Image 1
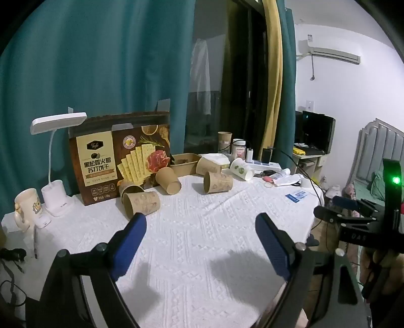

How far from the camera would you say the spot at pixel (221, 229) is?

35.7 cm

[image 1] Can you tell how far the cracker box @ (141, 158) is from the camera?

47.1 cm

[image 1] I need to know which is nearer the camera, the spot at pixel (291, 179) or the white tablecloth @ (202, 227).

The white tablecloth @ (202, 227)

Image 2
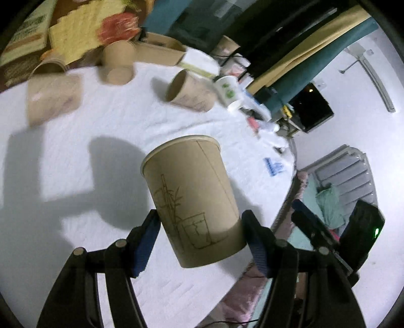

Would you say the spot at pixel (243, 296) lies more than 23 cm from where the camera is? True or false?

True

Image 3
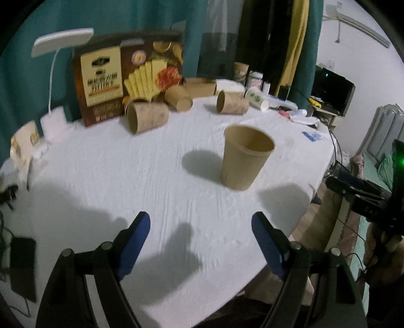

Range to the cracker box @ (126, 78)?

34.0 cm

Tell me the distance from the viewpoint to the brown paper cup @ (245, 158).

18.5 cm

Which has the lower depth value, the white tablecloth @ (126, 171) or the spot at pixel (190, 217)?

The spot at pixel (190, 217)

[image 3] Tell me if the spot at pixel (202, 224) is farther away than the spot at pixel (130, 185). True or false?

False

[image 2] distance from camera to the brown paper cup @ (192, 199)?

9.3 cm

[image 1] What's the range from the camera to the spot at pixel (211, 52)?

122.4 cm

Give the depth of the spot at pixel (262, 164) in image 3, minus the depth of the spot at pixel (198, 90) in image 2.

-6.0 cm

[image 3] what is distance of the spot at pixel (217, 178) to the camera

25.6 cm

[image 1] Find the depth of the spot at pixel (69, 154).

40.4 cm

